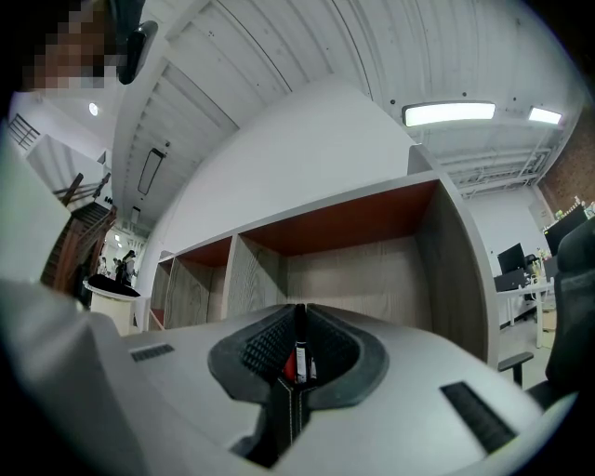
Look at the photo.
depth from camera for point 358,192 about 4.9 in
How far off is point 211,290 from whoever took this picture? about 15.4 in
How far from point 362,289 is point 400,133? about 15.5 in
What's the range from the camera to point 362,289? about 8.1 in
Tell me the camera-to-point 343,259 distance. about 9.4 in
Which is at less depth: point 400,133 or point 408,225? point 408,225
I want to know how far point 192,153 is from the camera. about 61.0 in
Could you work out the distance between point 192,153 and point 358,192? about 95.8 in
